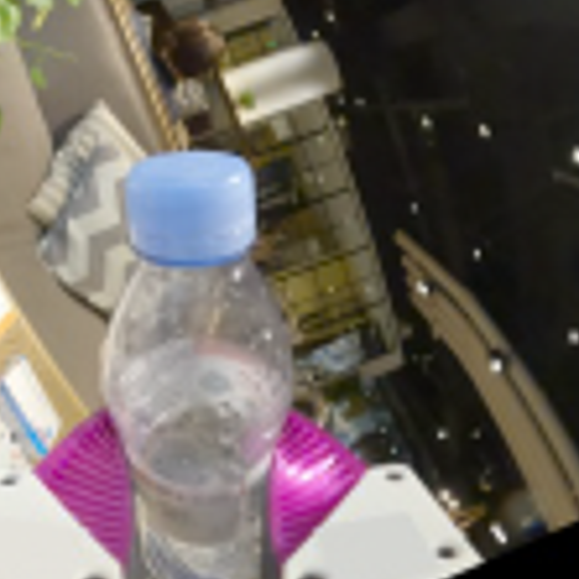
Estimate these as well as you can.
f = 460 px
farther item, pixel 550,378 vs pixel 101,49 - Pixel 550,378
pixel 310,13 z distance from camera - 17.6 ft
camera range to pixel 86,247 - 3.4 ft
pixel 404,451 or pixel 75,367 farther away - Pixel 404,451
